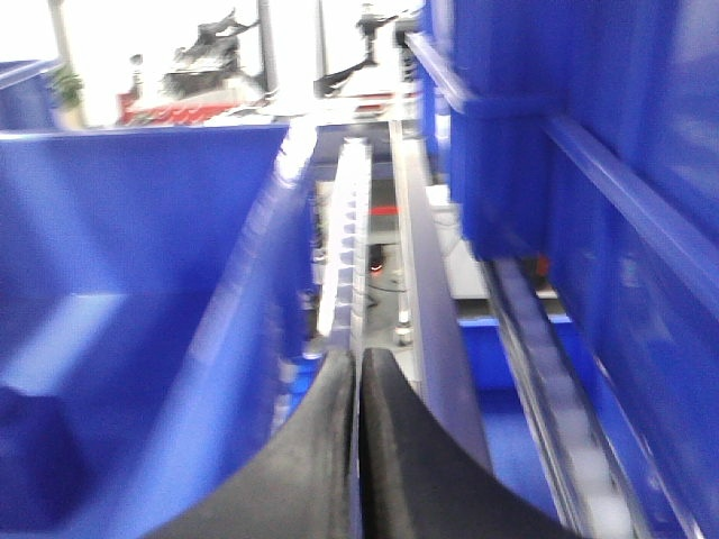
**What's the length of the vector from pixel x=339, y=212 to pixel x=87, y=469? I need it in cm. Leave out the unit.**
43.2

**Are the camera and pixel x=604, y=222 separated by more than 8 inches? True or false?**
true

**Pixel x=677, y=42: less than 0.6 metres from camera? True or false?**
true

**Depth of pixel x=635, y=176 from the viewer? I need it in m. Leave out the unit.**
0.353

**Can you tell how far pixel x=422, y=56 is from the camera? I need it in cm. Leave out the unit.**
69.3

